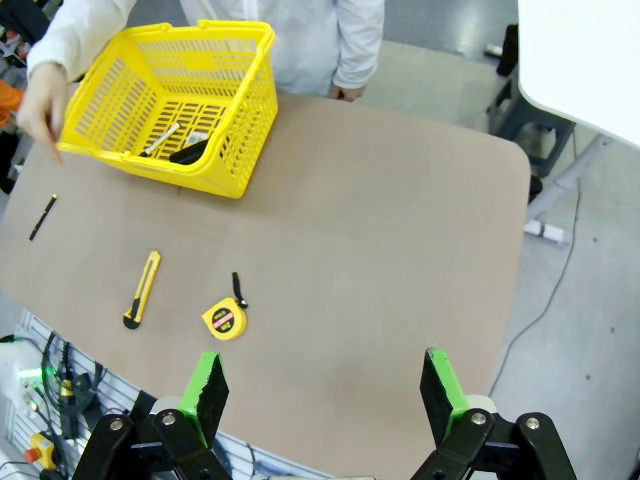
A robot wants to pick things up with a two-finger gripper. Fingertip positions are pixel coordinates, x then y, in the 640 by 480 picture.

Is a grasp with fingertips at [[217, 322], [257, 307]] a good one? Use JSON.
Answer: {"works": false, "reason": "finger_hits_object"}

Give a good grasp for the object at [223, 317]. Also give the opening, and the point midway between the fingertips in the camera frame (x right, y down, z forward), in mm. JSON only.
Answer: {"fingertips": [[228, 346], [235, 292]], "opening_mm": 85, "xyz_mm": [-138, 108, 547]}

